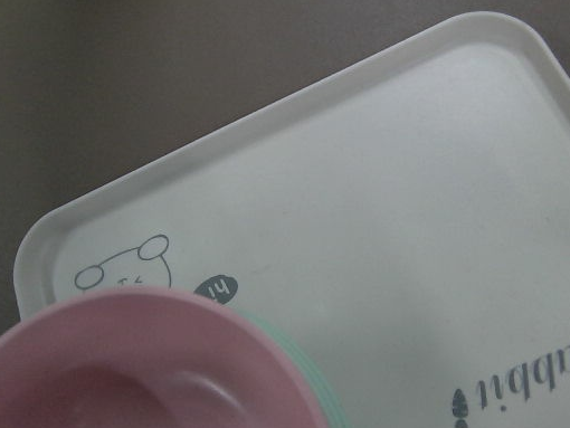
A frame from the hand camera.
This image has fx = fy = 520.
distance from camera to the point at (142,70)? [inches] The camera is 12.7 in from the point at (142,70).
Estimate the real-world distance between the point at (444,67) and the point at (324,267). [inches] Roughly 4.9 in.
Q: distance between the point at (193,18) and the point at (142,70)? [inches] That's roughly 1.8 in.
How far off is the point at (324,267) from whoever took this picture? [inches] Maybe 10.3 in.
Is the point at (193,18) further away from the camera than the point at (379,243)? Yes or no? yes
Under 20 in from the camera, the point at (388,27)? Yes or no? yes
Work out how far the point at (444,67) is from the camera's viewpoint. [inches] 10.8 in or so.
